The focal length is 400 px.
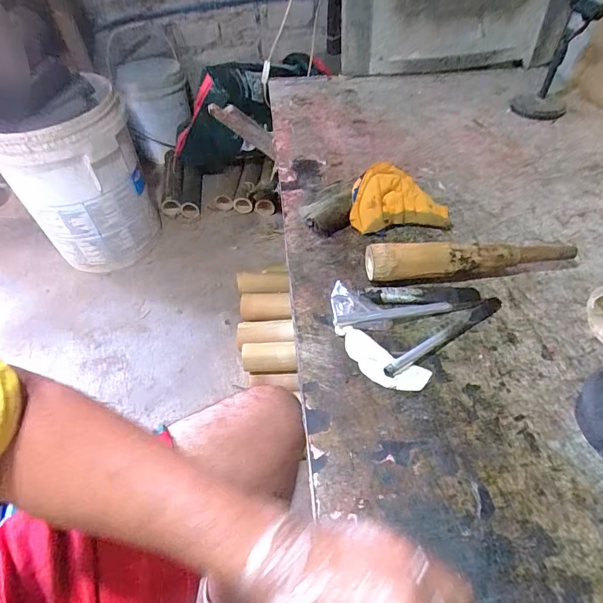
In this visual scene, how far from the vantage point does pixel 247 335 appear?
102.4 cm

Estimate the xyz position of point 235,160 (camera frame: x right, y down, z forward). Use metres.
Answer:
(-0.265, -0.570, 1.622)

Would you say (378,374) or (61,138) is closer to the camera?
(378,374)

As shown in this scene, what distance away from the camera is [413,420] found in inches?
16.14

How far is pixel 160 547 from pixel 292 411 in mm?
260

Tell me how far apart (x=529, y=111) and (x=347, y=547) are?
3.107 ft

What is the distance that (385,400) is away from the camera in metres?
0.425

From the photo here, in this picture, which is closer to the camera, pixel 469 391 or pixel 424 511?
pixel 424 511

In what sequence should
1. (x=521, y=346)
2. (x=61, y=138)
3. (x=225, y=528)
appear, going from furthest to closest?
1. (x=61, y=138)
2. (x=521, y=346)
3. (x=225, y=528)

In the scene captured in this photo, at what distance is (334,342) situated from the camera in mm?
477

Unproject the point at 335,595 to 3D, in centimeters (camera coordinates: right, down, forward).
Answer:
(1.9, 16.3, 22.2)

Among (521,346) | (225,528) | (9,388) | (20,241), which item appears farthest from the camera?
(20,241)

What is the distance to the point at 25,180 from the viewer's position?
42.91 inches

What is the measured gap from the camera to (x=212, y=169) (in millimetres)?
1732

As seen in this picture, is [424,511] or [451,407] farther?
[451,407]

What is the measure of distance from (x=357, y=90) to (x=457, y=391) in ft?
2.619

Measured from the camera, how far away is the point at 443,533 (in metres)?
0.342

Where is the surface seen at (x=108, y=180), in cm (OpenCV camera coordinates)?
(-53.1, -33.4, 110.6)

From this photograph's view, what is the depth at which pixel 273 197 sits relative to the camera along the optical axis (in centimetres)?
150.0

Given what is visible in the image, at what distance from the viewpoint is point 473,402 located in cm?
42.2

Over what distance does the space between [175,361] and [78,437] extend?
2.833 feet

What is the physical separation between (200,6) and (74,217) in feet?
3.382

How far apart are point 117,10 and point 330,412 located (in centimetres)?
163.4
